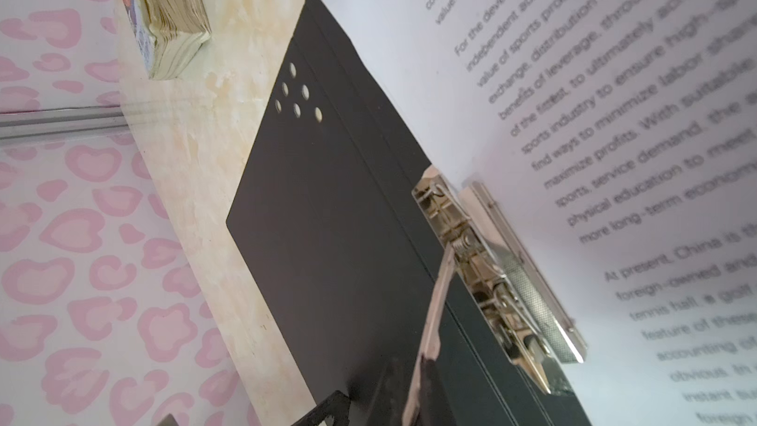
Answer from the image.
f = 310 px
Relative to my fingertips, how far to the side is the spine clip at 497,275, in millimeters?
Best guess: 35 mm right.
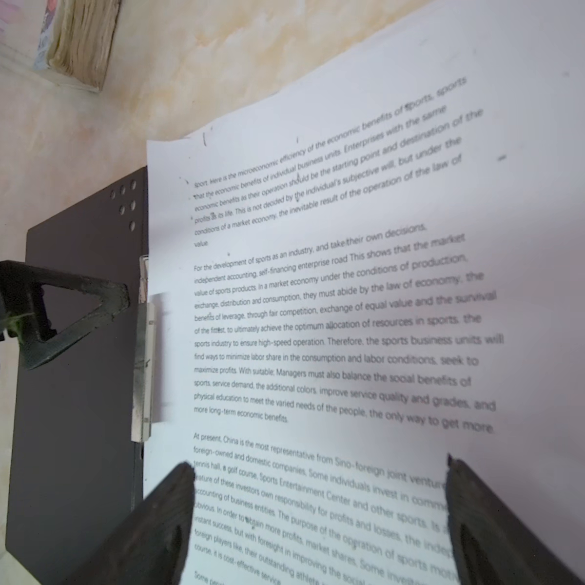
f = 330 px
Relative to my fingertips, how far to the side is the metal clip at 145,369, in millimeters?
Best guess: 109 mm left.
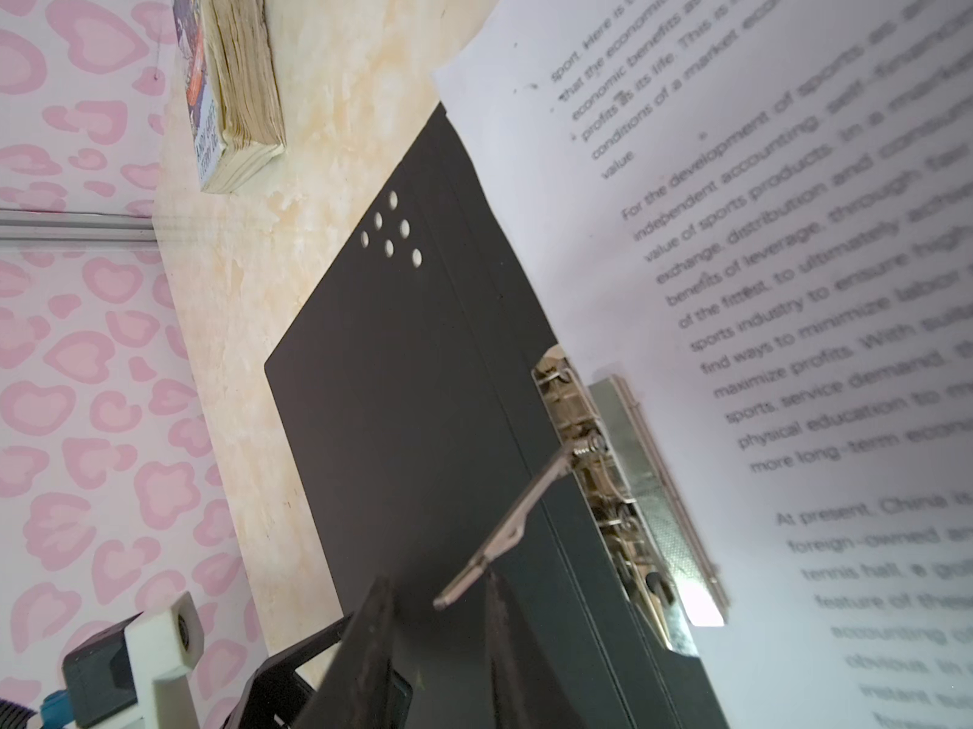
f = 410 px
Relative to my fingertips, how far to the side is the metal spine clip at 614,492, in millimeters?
Best guess: 61 mm right.
